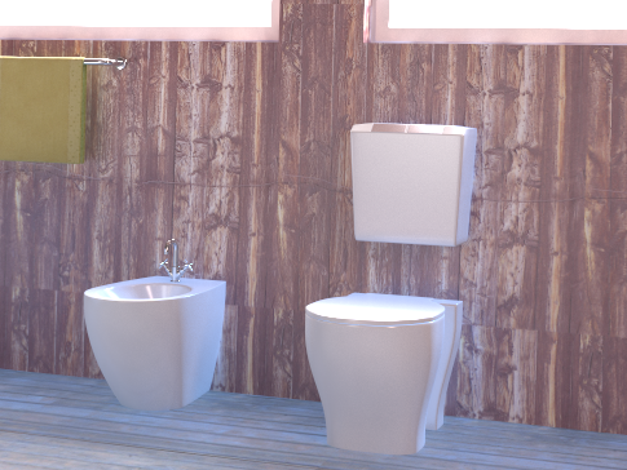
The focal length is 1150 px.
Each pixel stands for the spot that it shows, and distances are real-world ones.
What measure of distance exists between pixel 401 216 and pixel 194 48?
96 centimetres

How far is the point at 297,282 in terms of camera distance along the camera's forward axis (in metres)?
3.78

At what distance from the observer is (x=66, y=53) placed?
4017 mm

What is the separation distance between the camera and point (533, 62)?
11.3 feet

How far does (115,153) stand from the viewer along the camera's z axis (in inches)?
157

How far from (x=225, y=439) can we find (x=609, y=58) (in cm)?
158

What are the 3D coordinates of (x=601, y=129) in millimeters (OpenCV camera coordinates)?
(865, -314, 3383)

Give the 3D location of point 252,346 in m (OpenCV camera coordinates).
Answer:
(-0.20, 0.37, 3.85)

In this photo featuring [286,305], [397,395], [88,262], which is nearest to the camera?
[397,395]

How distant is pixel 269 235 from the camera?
3798 mm

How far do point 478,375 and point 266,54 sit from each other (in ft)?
4.05

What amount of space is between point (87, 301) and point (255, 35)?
40.9 inches

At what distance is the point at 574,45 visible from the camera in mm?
3388

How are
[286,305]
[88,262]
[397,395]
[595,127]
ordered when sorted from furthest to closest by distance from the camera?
[88,262], [286,305], [595,127], [397,395]

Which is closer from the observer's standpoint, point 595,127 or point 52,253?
point 595,127

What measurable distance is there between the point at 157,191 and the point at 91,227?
286mm

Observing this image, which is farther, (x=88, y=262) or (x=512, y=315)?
(x=88, y=262)

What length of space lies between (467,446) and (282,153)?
1.12 metres

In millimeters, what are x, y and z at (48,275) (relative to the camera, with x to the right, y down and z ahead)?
(-923, 137, 4110)

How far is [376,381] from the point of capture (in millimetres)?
3098

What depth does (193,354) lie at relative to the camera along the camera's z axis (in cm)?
363

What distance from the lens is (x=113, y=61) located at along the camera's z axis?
388 cm

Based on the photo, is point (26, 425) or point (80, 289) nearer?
point (26, 425)
